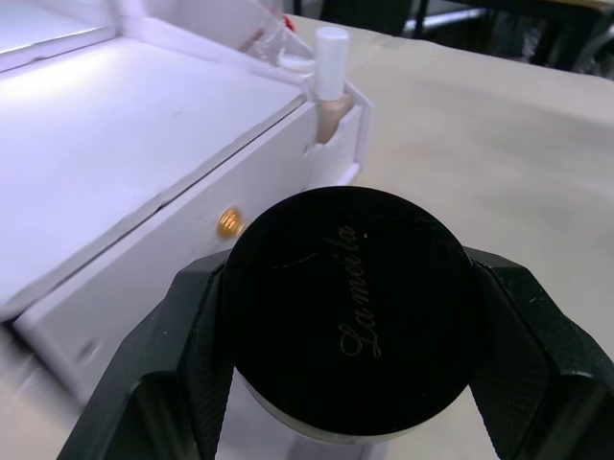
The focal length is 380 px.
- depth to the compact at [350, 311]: 7.4 cm
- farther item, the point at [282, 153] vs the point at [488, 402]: the point at [282, 153]
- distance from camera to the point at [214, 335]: 7.3 cm
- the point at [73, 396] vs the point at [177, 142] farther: the point at [177, 142]
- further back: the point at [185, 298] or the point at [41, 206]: the point at [41, 206]
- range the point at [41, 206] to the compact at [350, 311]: 10.0 cm
